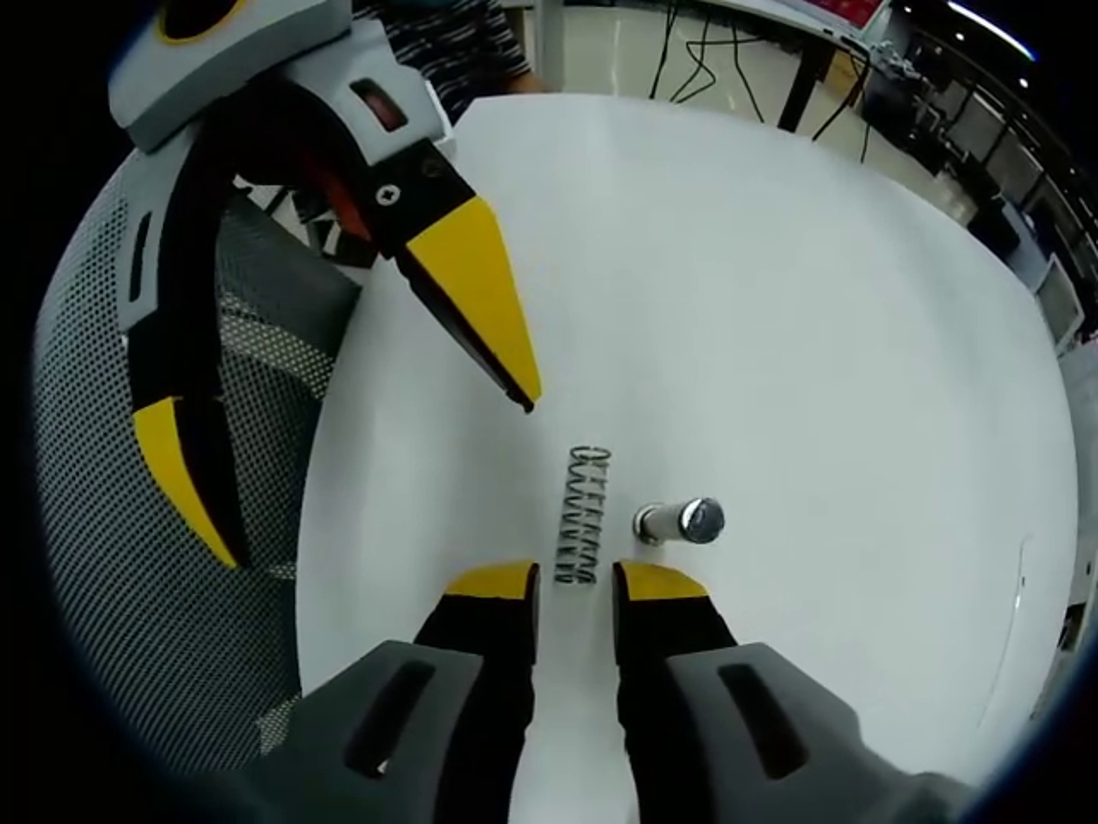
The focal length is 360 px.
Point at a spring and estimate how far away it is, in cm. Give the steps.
Location: (584, 512)
Endpoints: (574, 584), (590, 447)
Size in the image = √((590 - 574)² + (584 - 447)²) = 138 px
Physical size ≈ 5.5 cm
Depth = focal length · physical size / size in the image = 360 · 5.5 / 138 = 14.3 cm
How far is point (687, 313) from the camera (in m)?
0.168
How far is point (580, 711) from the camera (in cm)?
10.8
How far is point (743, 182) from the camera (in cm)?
20.9
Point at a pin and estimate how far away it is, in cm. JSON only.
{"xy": [681, 521], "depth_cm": 8.3}
